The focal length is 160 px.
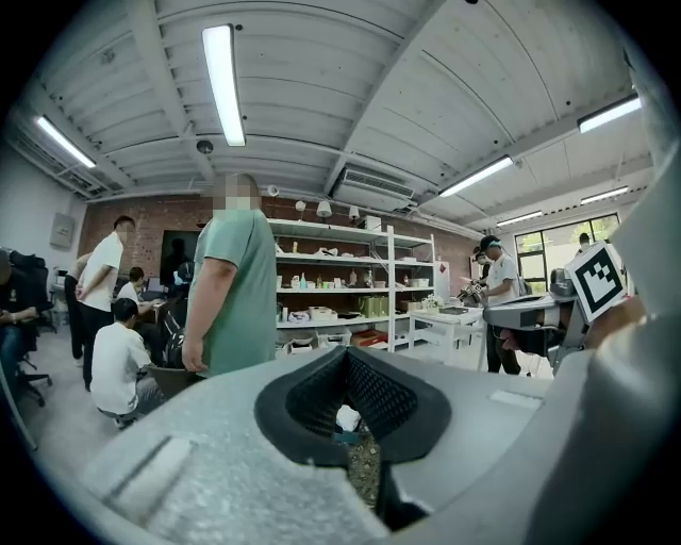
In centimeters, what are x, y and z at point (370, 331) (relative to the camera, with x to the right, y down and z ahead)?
(47.1, 103.6, 256.0)

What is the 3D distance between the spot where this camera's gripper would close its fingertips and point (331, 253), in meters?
2.075

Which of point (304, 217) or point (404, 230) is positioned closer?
point (304, 217)

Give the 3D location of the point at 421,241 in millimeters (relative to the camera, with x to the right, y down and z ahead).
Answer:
(1371, -491, 2600)

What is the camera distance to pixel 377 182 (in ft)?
7.350

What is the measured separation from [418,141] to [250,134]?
2.080 meters

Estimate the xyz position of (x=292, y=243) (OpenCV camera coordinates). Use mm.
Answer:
(-787, -410, 2433)

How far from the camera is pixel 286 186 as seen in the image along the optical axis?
2.701 m

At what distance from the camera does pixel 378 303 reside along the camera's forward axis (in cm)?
223.1

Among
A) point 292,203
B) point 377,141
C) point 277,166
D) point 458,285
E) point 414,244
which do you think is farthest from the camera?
point 458,285

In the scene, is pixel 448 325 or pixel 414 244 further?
pixel 414 244

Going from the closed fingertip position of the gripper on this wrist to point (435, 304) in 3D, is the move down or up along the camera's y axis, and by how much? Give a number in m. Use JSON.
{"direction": "down", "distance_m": 0.286}

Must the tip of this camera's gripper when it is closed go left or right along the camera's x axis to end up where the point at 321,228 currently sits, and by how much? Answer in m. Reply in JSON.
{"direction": "left", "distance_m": 0.277}

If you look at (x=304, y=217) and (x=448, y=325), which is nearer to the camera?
(x=448, y=325)

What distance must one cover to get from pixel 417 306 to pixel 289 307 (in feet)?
6.743

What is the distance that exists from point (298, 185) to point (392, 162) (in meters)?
1.660

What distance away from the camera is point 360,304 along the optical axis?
2.333 meters

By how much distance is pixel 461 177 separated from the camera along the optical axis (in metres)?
2.063

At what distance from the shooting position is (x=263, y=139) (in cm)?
137.0

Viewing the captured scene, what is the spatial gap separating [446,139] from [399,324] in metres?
2.975

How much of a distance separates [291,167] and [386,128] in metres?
1.501

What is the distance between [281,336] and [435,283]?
271.4cm

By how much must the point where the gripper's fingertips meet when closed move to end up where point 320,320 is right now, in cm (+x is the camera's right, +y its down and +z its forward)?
(-28.0, 59.4, 184.7)

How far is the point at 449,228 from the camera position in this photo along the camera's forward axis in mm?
3614

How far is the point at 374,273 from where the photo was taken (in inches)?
112.22

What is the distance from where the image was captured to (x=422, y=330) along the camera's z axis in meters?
1.583

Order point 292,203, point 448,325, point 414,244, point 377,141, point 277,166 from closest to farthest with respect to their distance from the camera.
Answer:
point 448,325 → point 377,141 → point 277,166 → point 292,203 → point 414,244
